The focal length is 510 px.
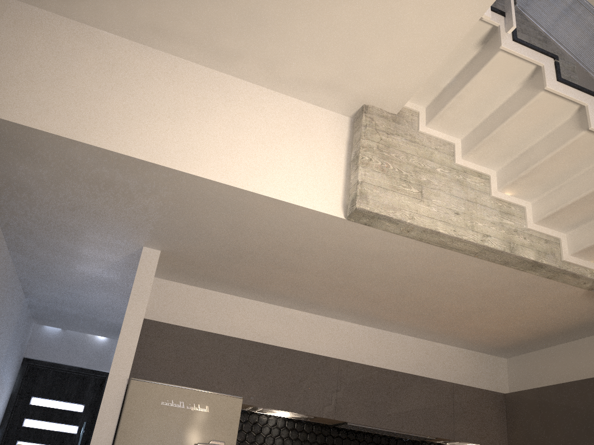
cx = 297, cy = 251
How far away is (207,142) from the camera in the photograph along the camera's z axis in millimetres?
3149

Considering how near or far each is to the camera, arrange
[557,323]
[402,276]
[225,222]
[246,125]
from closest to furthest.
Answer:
1. [246,125]
2. [225,222]
3. [402,276]
4. [557,323]

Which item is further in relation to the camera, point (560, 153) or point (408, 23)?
point (560, 153)

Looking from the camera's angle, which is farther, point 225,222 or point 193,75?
point 225,222

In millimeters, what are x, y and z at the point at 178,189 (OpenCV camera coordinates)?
(-736, -384, 3201)

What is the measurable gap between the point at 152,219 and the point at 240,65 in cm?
122

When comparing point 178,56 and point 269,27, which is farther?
point 178,56

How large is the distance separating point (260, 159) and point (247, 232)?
599 mm

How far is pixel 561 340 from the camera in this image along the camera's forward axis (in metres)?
4.95

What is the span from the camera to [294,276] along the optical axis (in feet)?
14.0

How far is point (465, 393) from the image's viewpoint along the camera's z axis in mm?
4942

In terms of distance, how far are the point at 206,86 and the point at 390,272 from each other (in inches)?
75.1

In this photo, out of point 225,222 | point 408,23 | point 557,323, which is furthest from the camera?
point 557,323

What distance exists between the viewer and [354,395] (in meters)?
4.52

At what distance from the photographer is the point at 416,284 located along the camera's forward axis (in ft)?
13.6

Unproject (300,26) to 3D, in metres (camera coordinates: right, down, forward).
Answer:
(0.02, -1.31, 2.99)

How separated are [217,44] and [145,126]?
0.69m

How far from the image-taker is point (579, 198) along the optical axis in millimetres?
3284

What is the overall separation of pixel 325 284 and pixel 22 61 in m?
2.67

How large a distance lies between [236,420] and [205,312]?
1.23 meters

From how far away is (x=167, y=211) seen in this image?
11.4 ft

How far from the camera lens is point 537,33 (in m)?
4.59

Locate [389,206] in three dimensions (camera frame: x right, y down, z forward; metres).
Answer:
(0.58, -0.28, 3.24)
